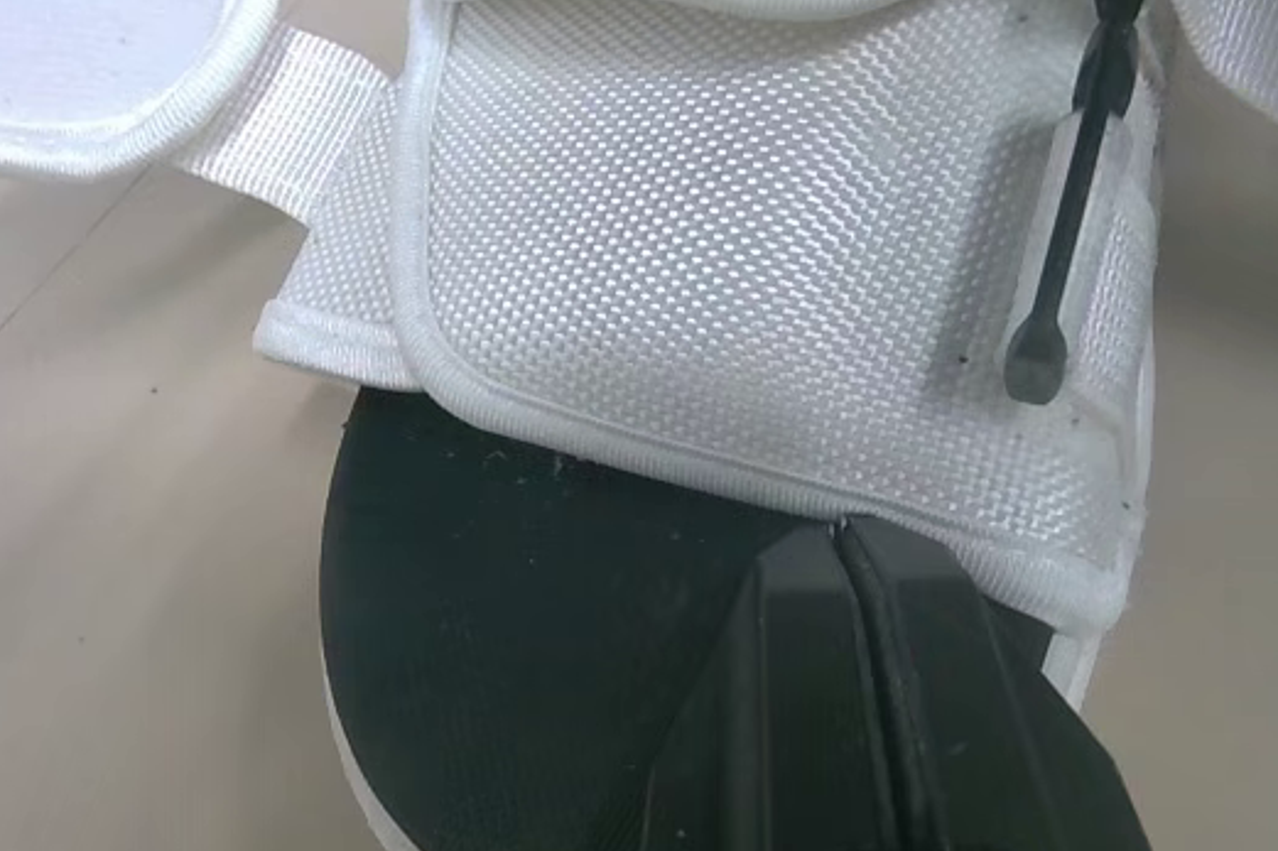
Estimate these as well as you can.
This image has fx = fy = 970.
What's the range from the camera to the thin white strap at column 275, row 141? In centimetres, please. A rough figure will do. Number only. 12
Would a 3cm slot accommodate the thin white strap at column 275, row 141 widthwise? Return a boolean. true
